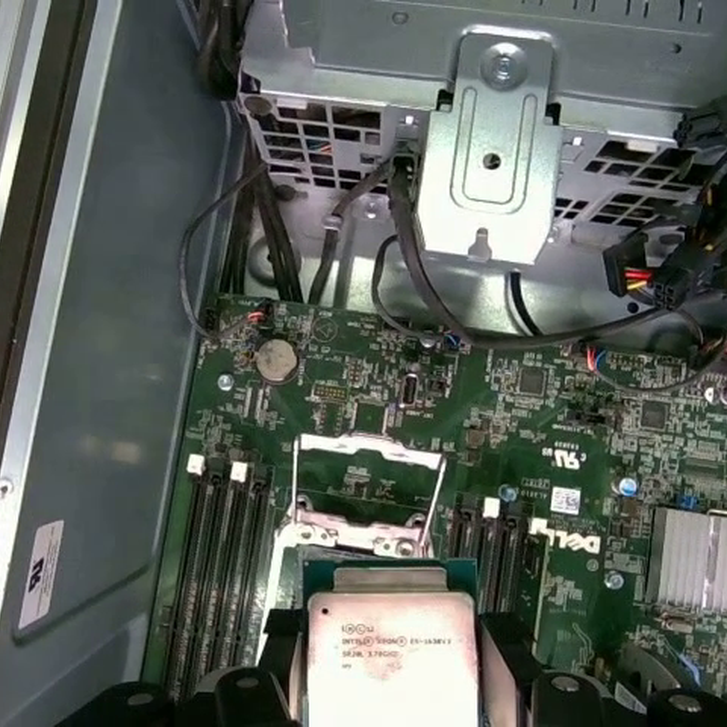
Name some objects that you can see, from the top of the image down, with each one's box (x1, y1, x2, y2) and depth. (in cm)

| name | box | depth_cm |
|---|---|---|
| silver metal bracket | [417, 33, 562, 264] | 21.3 |
| black cable | [307, 156, 392, 304] | 28.9 |
| black cable | [179, 164, 265, 339] | 28.9 |
| black cable | [388, 165, 471, 342] | 22.8 |
| black cable | [371, 236, 671, 351] | 28.0 |
| black cable | [509, 271, 542, 336] | 29.4 |
| silver metal bracket | [291, 433, 445, 547] | 28.7 |

